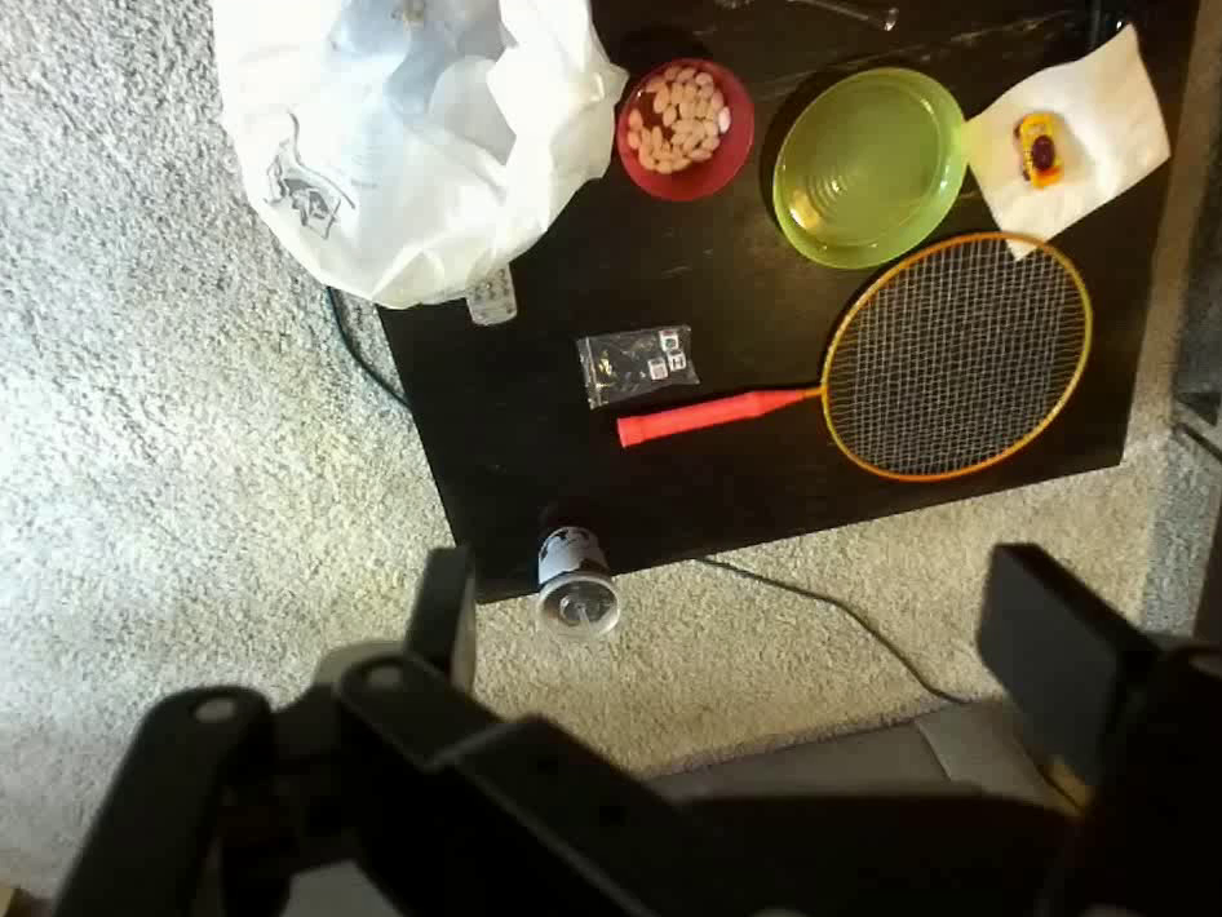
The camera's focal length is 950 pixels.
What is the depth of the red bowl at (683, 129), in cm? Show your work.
Physical size ≈ 12.4 cm
Opposite edges: (684, 58), (684, 200)
Apparent size = 200 - 58 = 142 px
Depth = focal length × physical size / apparent size = 950 × 12.4 / 142 = 83.0 cm
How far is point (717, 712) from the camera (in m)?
1.816
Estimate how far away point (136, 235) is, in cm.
124.6
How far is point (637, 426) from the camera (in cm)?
103.6
